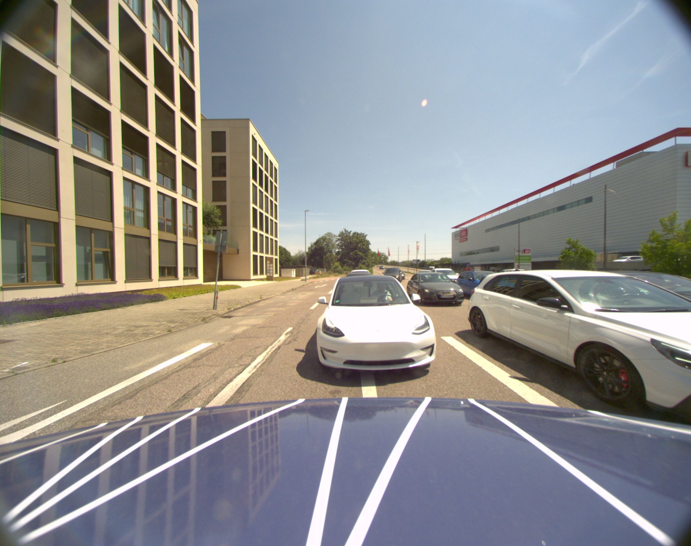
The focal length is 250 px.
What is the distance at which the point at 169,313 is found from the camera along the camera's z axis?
10430 millimetres

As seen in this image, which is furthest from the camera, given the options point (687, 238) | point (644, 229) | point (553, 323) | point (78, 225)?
point (644, 229)

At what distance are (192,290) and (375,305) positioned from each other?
54.0 ft

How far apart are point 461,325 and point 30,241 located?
1809cm

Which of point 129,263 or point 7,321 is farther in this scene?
point 129,263

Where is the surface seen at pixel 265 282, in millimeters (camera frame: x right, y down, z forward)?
(-10917, 1258, 33325)

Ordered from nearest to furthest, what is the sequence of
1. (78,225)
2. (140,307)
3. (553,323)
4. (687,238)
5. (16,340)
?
1. (553,323)
2. (16,340)
3. (140,307)
4. (78,225)
5. (687,238)

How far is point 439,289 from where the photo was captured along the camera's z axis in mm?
10119

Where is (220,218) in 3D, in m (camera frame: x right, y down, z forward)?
(-17.96, -7.73, 35.26)

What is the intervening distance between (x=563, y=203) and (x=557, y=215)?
3.82 metres

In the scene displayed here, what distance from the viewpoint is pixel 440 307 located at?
10.5m

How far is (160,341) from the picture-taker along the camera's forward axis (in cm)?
674

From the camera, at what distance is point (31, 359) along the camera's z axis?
5.14m

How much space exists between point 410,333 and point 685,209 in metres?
84.3

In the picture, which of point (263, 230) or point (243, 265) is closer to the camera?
point (243, 265)

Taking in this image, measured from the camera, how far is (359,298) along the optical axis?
21.8ft

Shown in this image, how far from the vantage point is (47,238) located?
12.1 m

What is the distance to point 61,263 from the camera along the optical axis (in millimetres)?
11955

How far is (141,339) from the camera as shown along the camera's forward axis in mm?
6858

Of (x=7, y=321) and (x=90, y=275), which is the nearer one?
(x=7, y=321)

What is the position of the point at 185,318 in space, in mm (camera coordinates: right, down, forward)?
(-6196, 1767, 9471)

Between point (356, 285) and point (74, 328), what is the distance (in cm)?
902

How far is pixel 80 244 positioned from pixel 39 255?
1.90 m
